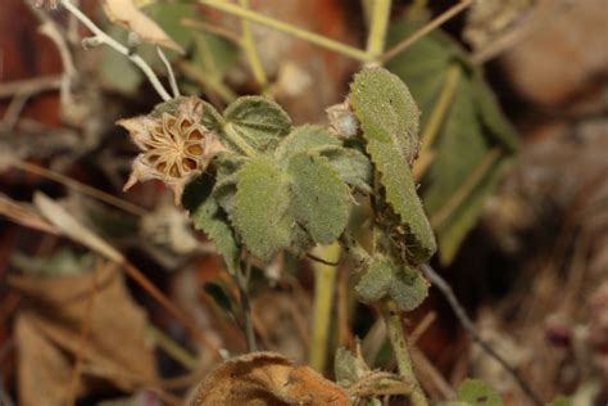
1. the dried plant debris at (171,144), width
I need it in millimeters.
I'd put it at 13 mm.
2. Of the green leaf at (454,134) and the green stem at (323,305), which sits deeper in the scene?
The green leaf, by depth.
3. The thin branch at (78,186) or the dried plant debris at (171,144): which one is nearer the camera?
The nearer one is the dried plant debris.
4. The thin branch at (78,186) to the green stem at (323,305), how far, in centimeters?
The distance is about 5.8 cm.
